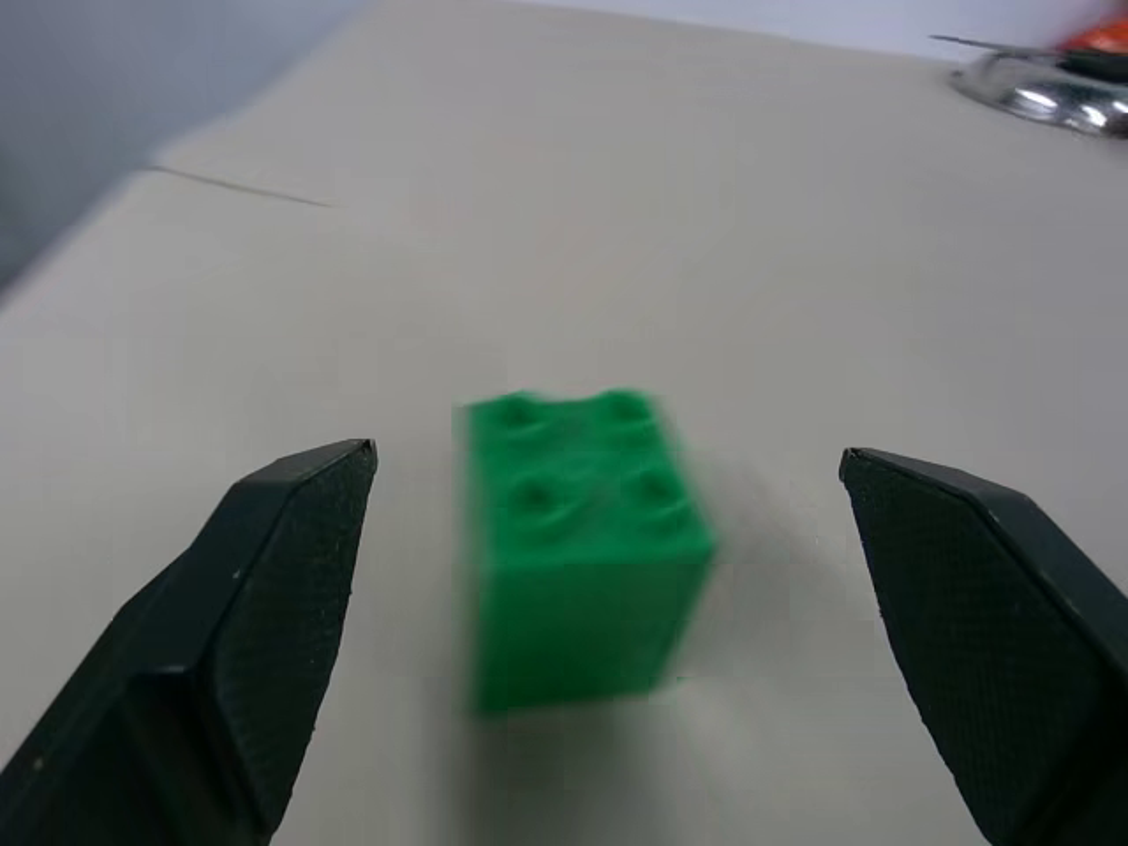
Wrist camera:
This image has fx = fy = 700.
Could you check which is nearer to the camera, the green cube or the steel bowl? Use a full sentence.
Between the green cube and the steel bowl, the one closer to the camera is the green cube.

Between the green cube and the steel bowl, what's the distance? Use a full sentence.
The real-world distance between the green cube and the steel bowl is approximately 56.4 cm.

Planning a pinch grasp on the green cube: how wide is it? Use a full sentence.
The width across the green cube works out to 3.4 cm.

